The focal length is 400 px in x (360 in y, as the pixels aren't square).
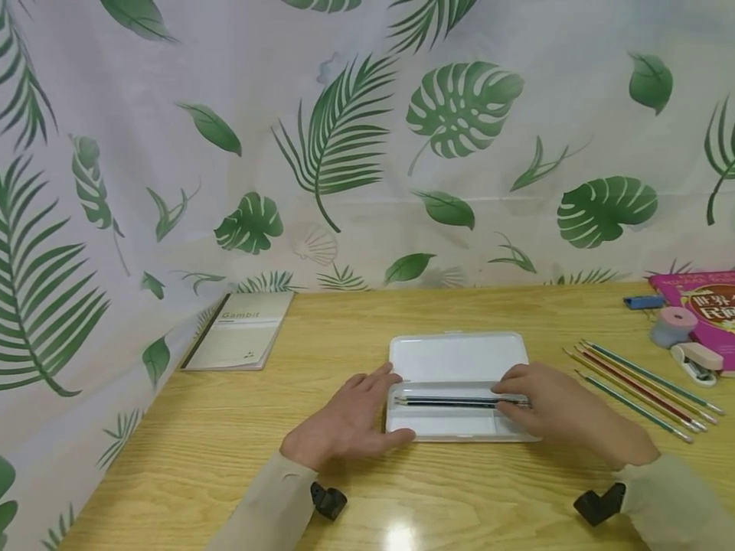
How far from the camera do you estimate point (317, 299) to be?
0.785 meters

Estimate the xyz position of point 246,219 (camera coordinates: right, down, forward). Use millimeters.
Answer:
(-208, -107, 690)

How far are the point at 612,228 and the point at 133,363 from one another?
75.4 centimetres

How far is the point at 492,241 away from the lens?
0.667 m

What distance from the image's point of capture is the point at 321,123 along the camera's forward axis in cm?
54.9

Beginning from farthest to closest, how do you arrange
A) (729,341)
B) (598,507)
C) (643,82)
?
(729,341), (643,82), (598,507)

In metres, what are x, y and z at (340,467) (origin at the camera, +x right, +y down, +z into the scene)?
(-0.033, 0.267, 0.499)

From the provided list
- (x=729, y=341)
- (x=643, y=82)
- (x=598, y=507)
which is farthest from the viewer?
(x=729, y=341)

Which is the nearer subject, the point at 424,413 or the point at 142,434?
the point at 424,413

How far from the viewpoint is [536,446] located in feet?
1.571

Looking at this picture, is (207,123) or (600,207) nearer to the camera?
(207,123)

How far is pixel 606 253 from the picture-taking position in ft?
2.162

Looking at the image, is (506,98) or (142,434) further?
(142,434)

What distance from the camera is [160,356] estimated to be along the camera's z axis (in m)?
0.640

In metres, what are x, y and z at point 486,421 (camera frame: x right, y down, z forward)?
(0.154, 0.210, 0.507)

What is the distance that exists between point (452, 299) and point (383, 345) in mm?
169

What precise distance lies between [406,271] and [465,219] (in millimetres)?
161

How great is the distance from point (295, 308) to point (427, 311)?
0.832 feet

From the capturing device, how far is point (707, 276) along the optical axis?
2.137 feet

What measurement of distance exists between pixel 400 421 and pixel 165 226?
1.511 ft

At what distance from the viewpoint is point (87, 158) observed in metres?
0.507

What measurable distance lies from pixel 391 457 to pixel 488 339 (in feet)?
0.757

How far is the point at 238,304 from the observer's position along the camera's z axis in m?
0.805
